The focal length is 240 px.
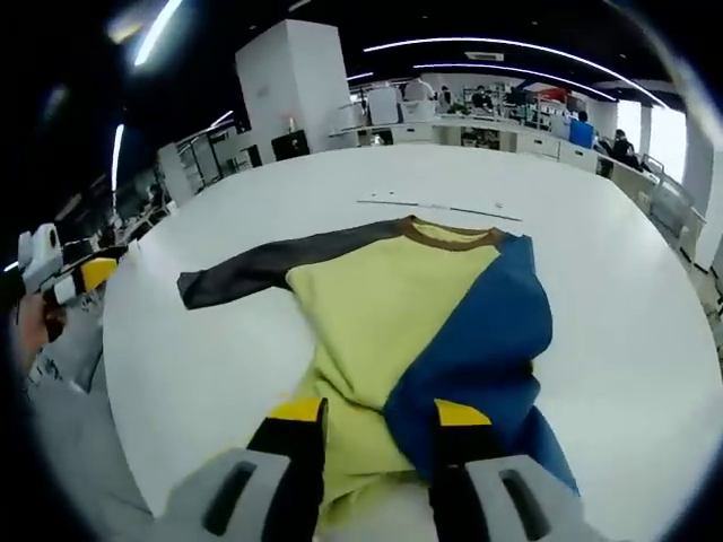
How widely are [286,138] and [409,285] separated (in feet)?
8.82

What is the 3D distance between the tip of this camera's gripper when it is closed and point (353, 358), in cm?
4.0

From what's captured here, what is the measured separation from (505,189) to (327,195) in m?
0.39

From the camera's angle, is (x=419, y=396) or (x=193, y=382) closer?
(x=419, y=396)

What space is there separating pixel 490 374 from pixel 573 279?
7.40 inches

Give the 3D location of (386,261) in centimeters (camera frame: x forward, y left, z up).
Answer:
(26.9, -1.6, 3.3)

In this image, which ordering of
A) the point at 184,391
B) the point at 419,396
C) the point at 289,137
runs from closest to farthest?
the point at 419,396 → the point at 184,391 → the point at 289,137

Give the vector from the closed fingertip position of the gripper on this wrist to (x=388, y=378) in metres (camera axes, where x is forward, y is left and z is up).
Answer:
(0.024, 0.001, -0.004)

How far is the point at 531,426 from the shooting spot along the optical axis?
11.0cm

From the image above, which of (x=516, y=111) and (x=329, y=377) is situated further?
(x=516, y=111)

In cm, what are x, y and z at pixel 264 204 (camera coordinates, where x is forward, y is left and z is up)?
(55.4, 28.3, 22.5)

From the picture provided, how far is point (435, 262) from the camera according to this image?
0.837 feet

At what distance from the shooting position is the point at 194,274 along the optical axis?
350 mm

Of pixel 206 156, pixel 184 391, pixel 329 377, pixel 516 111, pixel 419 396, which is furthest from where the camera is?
pixel 206 156

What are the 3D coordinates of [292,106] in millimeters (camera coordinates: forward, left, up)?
(1985, 907, 2072)

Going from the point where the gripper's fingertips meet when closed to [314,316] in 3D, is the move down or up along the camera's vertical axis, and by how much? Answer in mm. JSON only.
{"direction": "up", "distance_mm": 32}

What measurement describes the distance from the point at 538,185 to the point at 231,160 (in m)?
6.95

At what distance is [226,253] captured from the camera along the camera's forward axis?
387mm

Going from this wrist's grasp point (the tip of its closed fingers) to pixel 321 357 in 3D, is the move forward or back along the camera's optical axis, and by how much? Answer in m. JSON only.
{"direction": "forward", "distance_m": 0.042}

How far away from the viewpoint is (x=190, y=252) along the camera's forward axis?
45.0 centimetres

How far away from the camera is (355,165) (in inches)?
26.64

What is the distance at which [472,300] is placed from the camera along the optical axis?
17.6cm

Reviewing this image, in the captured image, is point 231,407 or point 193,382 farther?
point 193,382

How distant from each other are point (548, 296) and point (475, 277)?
0.09 metres

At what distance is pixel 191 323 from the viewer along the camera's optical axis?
25.9 cm

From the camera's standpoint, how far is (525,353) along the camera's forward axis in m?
0.13

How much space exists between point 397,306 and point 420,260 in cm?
7.2
